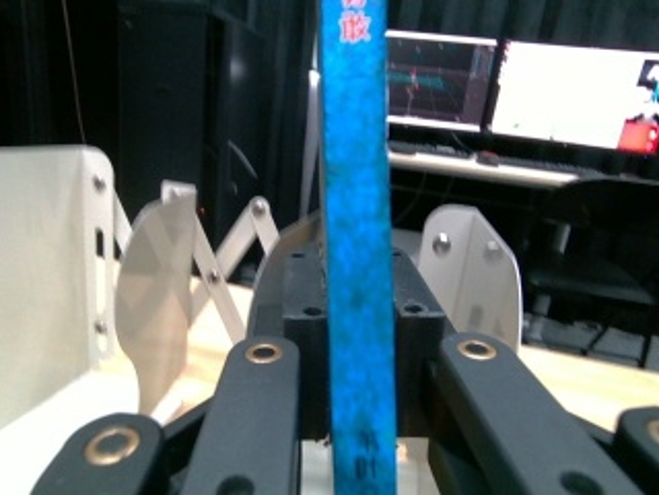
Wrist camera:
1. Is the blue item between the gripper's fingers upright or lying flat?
Upright.
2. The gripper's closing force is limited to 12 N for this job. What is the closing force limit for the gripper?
The closing force limit is 12 N.
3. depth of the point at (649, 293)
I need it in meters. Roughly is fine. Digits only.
1.5
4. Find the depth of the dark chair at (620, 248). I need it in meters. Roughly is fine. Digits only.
1.9
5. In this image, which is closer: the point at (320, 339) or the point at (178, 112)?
point at (320, 339)
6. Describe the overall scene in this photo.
A black gripper with brass-coloured bushings holds a narrow blue item upright in front of the camera. Behind it are pale metal plates with crossing struts on a light wooden surface. In the dark background there are lit screens on a desk and a chair.
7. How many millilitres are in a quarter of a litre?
250 millilitres.
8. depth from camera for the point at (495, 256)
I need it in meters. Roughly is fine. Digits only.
0.2
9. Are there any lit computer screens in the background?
Yes, there are.
